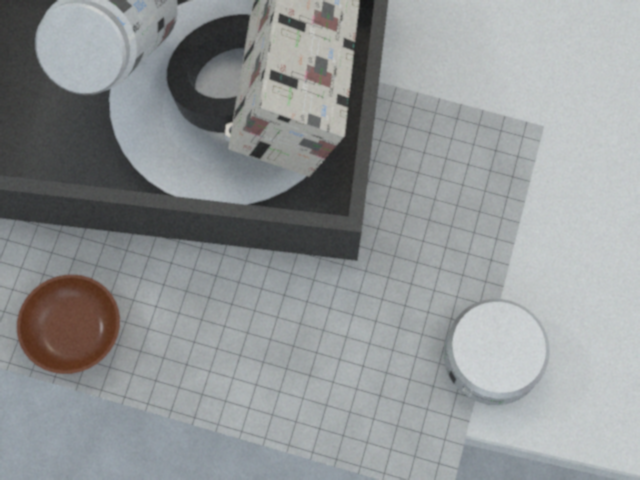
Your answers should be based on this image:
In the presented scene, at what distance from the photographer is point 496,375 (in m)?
1.00

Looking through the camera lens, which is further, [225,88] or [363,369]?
[225,88]

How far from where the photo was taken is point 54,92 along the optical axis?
111.6cm

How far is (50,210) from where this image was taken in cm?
104.2

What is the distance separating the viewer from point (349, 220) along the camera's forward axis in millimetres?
1003

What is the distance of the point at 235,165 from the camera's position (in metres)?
1.09

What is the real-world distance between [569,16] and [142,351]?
0.50 metres

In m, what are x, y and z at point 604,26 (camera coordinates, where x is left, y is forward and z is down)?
(-0.267, 1.152, -0.200)

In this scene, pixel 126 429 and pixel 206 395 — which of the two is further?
pixel 126 429

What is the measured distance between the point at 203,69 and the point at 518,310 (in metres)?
0.36

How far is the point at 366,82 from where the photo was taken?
104.5 cm

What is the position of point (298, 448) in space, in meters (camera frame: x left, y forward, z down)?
(0.018, 1.016, 0.173)

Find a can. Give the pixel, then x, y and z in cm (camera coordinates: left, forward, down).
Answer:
(496, 351), at (-14.5, 101.0, 9.2)

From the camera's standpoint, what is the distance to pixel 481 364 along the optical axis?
1.01m

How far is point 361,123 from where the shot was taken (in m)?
1.03

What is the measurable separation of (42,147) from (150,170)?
10.7cm

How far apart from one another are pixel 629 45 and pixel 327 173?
312 millimetres

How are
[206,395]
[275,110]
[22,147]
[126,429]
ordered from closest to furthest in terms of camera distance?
[275,110], [206,395], [22,147], [126,429]

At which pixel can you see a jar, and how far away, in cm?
(100, 40), 95.0 cm
